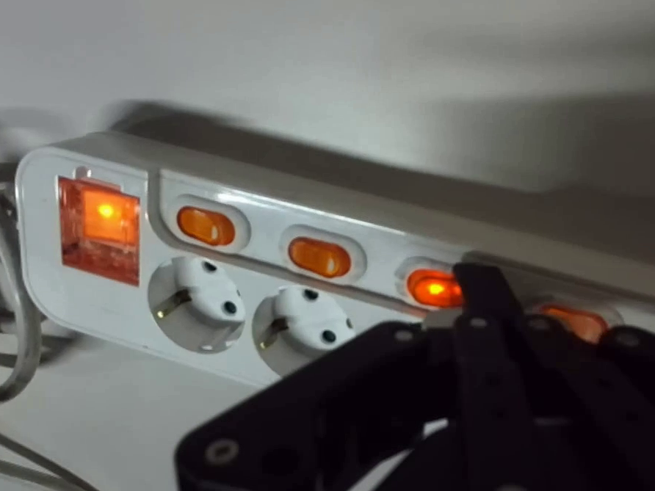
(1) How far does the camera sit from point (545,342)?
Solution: About 4.6 in
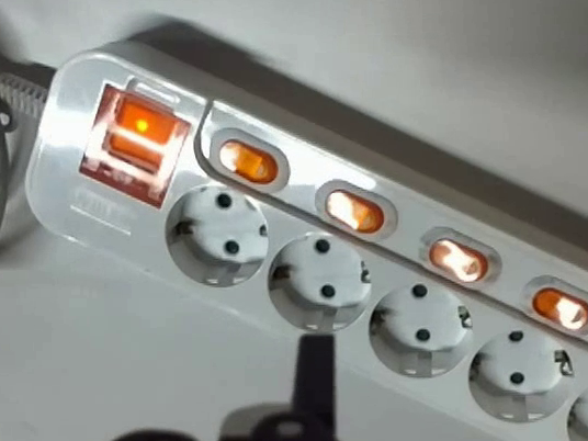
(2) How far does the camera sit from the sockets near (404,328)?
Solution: About 12.1 in
